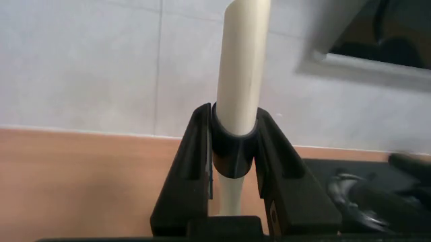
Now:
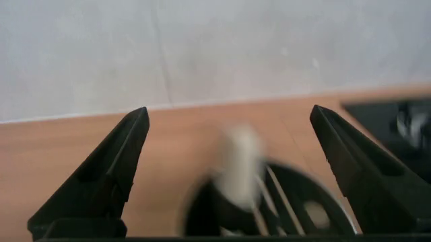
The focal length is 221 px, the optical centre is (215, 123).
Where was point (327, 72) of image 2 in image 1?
[290, 125]
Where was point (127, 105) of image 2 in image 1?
[111, 126]
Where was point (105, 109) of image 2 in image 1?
[88, 126]
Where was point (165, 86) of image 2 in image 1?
[150, 115]
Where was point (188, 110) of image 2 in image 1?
[168, 140]
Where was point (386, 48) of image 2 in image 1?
[336, 114]
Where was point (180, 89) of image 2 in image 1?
[164, 119]
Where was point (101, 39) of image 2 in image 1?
[101, 67]
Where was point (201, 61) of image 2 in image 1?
[188, 100]
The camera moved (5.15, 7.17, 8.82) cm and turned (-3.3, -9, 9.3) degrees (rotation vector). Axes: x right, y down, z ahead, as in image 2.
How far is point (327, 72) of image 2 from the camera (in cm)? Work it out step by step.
In image 1: (290, 125)
Lens distortion: small
Without the rotation = (290, 125) rotated by (3.3, 9, -9.3) degrees = (330, 96)
Shift in y = 96 - 72 = 24 px
Pixels from centre = 96 - 123 = -27 px
Depth = (focal length · move down - pixels from centre · move ahead) / shift = (221 · 7.17 - (-27) · 8.82) / 24 = (1584.57 - (-238.14)) / 24 = 1822.71 / 24 = 75.9 cm
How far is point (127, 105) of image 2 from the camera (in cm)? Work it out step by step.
In image 1: (111, 126)
Lens distortion: small
Without the rotation = (111, 126) rotated by (3.3, 9, -9.3) degrees = (151, 127)
Shift in x = 151 - 127 = 24 px
Pixels from centre = 151 - 215 = -64 px
Depth = (focal length · move right - pixels from centre · move ahead) / shift = (221 · 5.15 - (-64) · 8.82) / 24 = (1138.15 - (-564.48)) / 24 = 1702.63 / 24 = 70.9 cm
